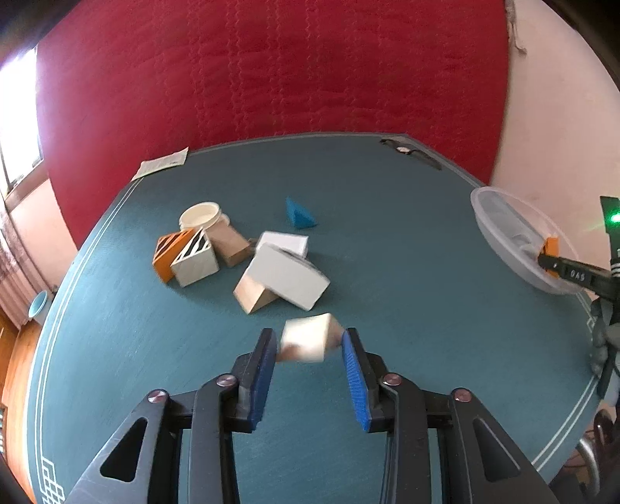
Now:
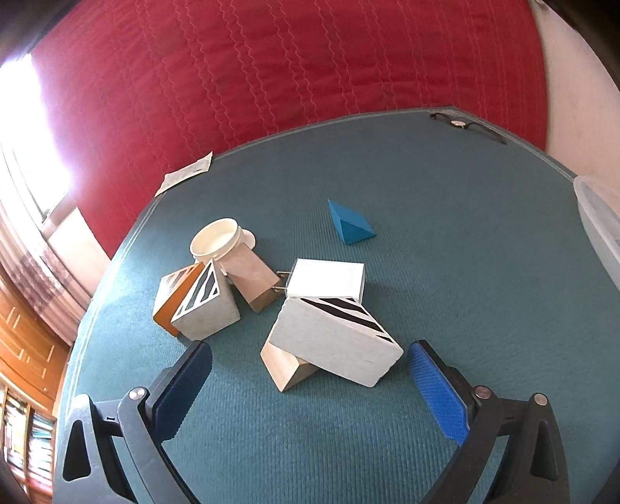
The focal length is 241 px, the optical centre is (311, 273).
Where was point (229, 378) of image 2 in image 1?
[210, 307]
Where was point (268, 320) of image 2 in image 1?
[239, 271]
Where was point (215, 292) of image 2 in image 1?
[207, 246]
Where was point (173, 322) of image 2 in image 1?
[172, 265]
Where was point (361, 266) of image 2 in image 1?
[306, 238]
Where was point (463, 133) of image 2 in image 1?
[405, 158]
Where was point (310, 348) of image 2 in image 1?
[273, 277]
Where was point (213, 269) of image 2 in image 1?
[204, 233]
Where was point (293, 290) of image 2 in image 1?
[261, 248]
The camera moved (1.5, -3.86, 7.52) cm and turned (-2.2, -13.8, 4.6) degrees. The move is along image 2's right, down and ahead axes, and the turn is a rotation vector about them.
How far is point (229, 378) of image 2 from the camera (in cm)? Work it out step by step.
In image 1: (210, 307)
Lens distortion: too large to triangulate
Depth ≈ 13.4 cm
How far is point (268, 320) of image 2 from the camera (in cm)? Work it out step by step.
In image 1: (239, 271)
Lens distortion: small
With the camera's turn undone = (239, 271) rotated by (2.2, 13.8, -4.6) degrees = (299, 265)
Parallax in y = 265 − 320 = -55 px
Pixels from centre = 265 − 273 = -8 px
Depth = (focal length × move down − pixels from centre × move ahead) ÷ parallax = (241 × (-3.86) − (-8) × 7.52) ÷ (-55) = (-930.26 − (-60.16)) ÷ (-55) = -870.1 ÷ (-55) = 15.8 cm
